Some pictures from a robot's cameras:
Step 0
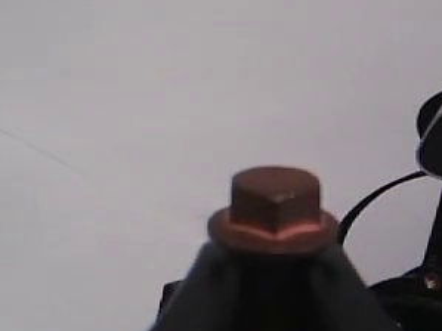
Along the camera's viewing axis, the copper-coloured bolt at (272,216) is 11 centimeters out.
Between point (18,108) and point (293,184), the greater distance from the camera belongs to point (18,108).
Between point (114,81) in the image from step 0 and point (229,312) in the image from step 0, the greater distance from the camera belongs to point (114,81) in the image from step 0.
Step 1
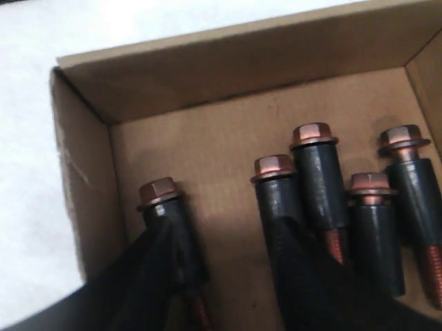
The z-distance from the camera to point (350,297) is 7 centimeters.
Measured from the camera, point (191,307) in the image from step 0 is 10 centimeters away.
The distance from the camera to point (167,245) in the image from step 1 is 10 centimeters.
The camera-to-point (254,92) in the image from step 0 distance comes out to 62 centimeters.
